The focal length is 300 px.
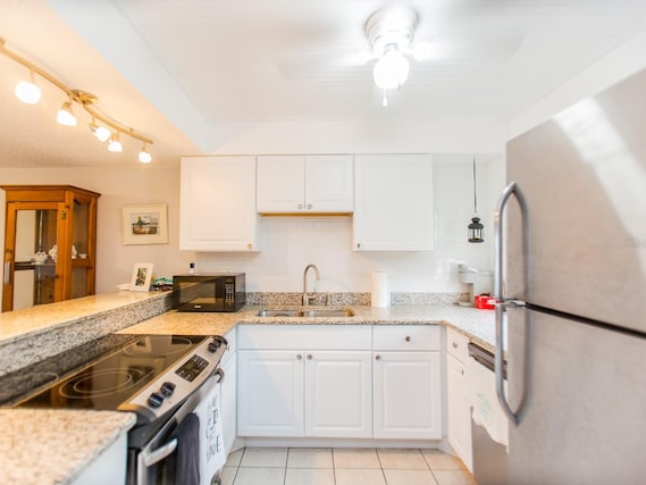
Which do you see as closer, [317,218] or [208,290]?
[208,290]

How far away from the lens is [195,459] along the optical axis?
110 centimetres

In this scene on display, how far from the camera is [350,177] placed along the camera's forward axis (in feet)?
7.96

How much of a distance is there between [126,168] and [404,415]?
3088 mm

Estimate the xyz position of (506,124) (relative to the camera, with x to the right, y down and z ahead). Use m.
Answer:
(1.44, -0.93, 2.46)

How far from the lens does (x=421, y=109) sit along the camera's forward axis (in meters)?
2.29

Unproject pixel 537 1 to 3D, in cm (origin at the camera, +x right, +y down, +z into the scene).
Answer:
(89, -100, 130)

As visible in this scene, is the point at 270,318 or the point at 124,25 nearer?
the point at 124,25

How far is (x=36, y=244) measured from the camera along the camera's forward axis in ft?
7.80

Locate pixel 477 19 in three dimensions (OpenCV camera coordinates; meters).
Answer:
(0.68, -0.99, 1.38)

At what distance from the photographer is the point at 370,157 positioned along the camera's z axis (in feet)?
8.00

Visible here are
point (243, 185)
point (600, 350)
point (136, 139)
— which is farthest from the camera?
point (243, 185)

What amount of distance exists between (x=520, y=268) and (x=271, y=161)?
1.93 metres

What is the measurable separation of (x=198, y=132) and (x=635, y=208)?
2290mm

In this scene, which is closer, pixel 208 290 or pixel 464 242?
pixel 208 290

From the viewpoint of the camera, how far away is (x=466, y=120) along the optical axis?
2.46 metres

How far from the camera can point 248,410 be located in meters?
1.99

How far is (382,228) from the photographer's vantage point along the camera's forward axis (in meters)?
2.43

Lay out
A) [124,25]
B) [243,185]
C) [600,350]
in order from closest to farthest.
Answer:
[600,350], [124,25], [243,185]

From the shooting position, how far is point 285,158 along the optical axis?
241 centimetres

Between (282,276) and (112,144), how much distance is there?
1.57 meters

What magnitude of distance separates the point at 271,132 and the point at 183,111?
0.69 meters

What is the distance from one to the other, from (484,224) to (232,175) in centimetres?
222
